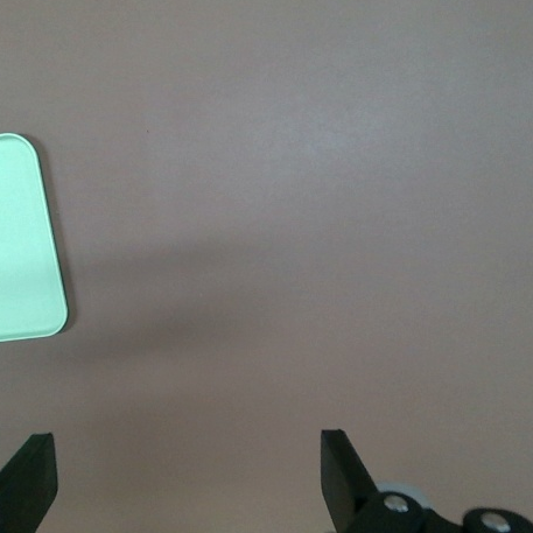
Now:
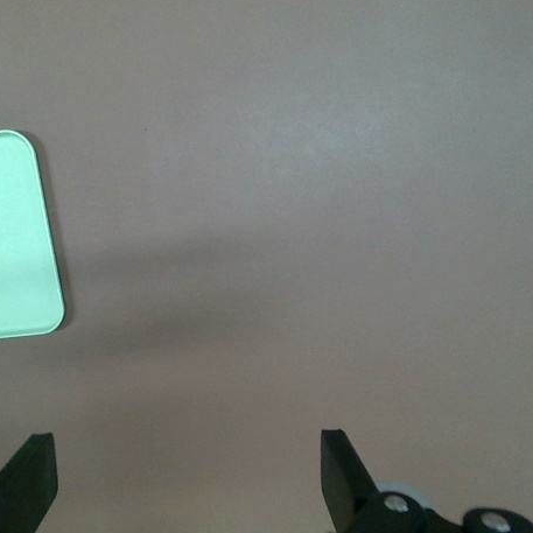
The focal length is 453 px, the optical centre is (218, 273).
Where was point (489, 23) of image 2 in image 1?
[488, 23]
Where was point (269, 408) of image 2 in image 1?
[273, 408]
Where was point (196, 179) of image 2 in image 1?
[198, 180]
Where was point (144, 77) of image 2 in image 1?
[145, 79]
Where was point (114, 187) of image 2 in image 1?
[117, 189]
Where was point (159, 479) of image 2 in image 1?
[163, 481]
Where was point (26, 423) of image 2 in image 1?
[26, 424]
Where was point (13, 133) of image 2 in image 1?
[15, 136]
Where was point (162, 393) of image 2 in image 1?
[166, 394]
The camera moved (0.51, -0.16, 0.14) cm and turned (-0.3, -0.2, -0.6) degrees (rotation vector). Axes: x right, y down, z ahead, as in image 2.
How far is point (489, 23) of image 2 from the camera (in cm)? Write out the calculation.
Match in image 1: (488, 23)
Lens distortion: small
Without the rotation = (488, 23) rotated by (0.3, 0.2, 0.6) degrees = (494, 22)
Disparity in x = 494 - 489 = 5 px, too small to triangulate
Estimated depth ≈ 50.4 cm
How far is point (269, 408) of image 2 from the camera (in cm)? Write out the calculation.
Match in image 1: (273, 408)
Lens distortion: small
Without the rotation = (273, 408) rotated by (0.3, 0.2, 0.6) degrees = (273, 406)
Disparity in x = 273 - 269 = 4 px, too small to triangulate
Estimated depth ≈ 60.9 cm
